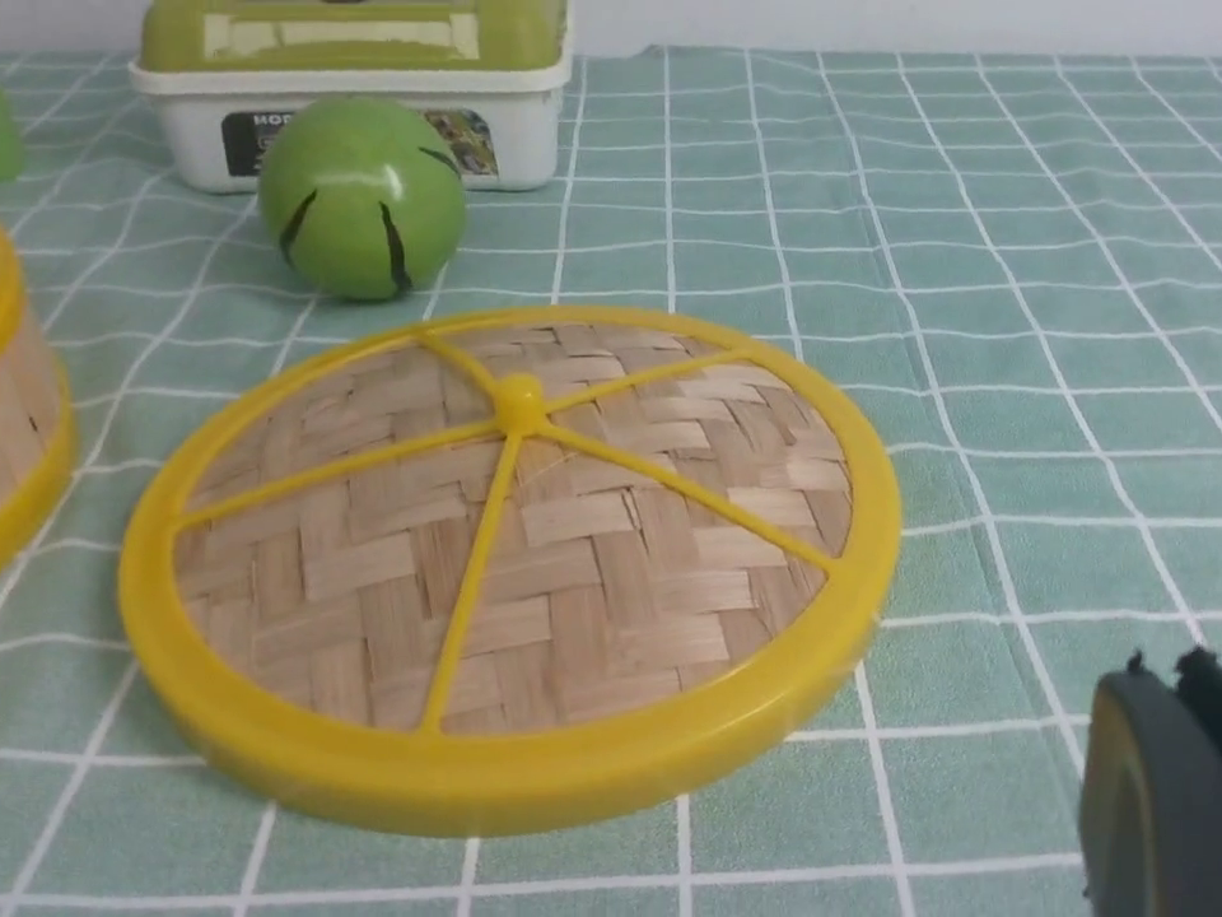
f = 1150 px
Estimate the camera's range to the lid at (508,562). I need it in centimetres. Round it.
30 cm.

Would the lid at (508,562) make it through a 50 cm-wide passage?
Yep.

